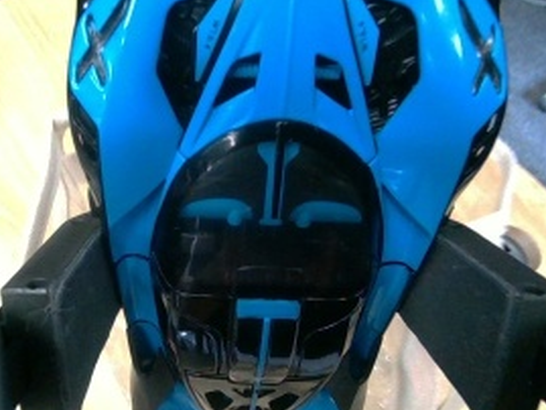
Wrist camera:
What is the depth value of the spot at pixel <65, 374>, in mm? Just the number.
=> 67
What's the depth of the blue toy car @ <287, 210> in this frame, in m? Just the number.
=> 0.074
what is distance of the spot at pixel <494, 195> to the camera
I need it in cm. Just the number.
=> 47.6
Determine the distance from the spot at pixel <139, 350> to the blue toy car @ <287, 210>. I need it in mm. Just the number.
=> 45
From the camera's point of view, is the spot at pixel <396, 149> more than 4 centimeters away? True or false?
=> true
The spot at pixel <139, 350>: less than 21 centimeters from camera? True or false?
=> true
